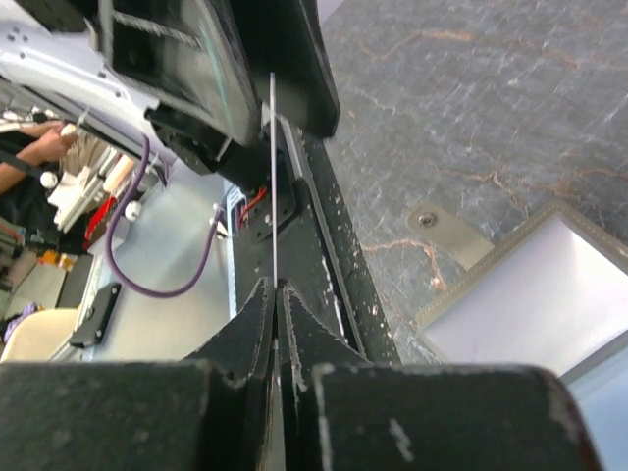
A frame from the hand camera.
Which is nearer in depth, pixel (393, 260) or pixel (244, 299)? pixel (393, 260)
Give me the depth of pixel (465, 130). 33.4 cm
Report the depth value at pixel (329, 147). 45.6 cm
